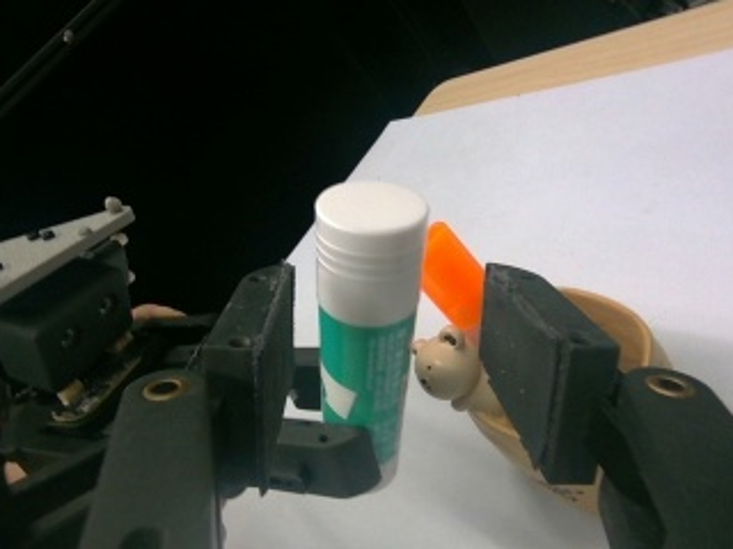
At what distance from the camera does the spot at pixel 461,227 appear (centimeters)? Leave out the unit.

41

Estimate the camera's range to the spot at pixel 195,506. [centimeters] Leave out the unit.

5

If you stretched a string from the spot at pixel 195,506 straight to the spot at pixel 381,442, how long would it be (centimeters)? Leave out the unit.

10

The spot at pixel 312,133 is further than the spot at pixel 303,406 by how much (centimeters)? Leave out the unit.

128

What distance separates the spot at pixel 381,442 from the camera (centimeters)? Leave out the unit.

14

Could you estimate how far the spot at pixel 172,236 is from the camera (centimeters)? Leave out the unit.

119

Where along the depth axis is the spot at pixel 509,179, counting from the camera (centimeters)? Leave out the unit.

41

